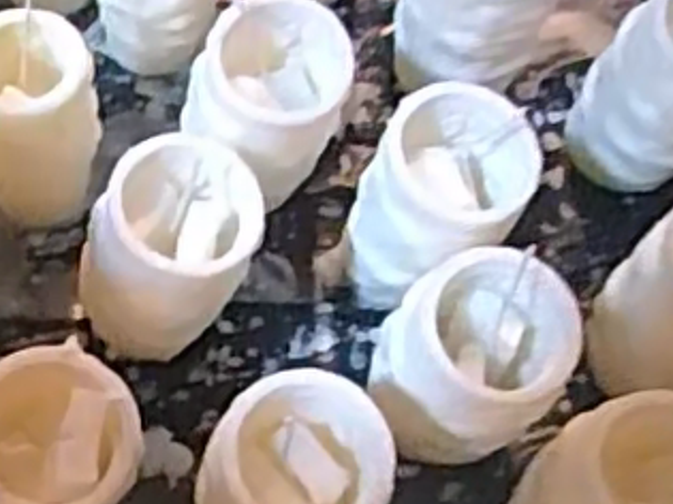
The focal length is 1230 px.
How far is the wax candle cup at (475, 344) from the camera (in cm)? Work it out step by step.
Edge pixels: (475, 248), (475, 462)
True size ~ 8.5 cm
Apparent size = 462 - 248 = 214 px
Distance from the camera = focal length * true size / apparent size = 1230 * 8.5 / 214 = 48.9 cm
